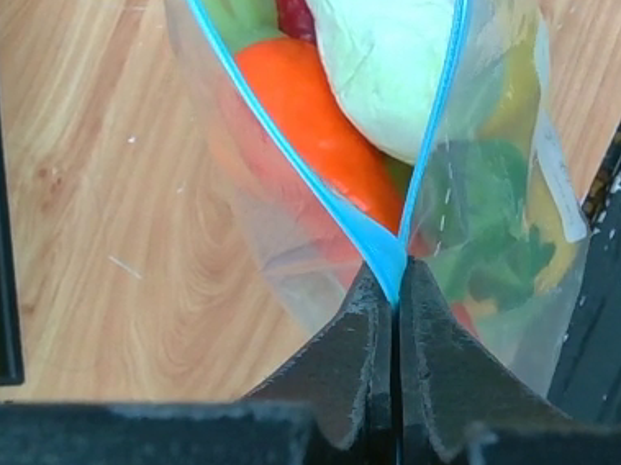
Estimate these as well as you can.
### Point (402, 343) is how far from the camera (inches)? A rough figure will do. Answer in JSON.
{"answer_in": 4}

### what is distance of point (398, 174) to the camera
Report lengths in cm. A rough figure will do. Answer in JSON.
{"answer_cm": 19}

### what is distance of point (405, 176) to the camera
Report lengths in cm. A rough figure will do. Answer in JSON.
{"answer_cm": 19}

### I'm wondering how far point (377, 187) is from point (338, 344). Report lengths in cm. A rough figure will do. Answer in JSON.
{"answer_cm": 10}

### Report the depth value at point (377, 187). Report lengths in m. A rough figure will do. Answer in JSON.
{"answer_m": 0.19}

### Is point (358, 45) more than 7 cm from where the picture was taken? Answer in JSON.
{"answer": true}

